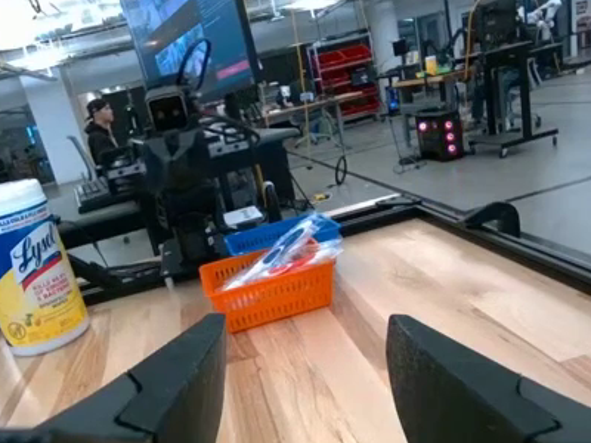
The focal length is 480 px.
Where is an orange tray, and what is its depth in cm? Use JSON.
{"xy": [296, 293], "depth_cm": 52.8}
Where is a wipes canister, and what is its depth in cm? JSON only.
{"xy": [3, 222], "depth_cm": 55.7}
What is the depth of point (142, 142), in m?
0.562
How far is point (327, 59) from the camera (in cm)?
514.7
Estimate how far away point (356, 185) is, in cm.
441.5
